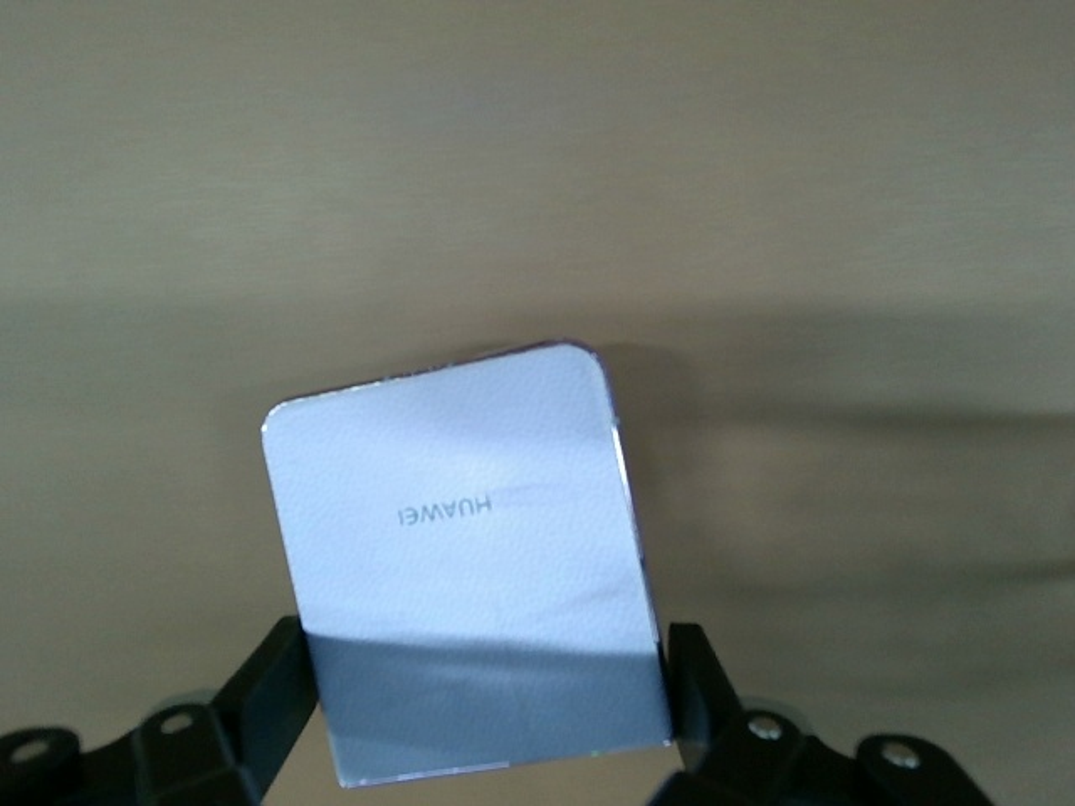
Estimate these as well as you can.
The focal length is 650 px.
The breadth of the pale lavender-white phone at 454,499 is about 7 cm.
The pale lavender-white phone at 454,499 sits 13 cm from the camera.
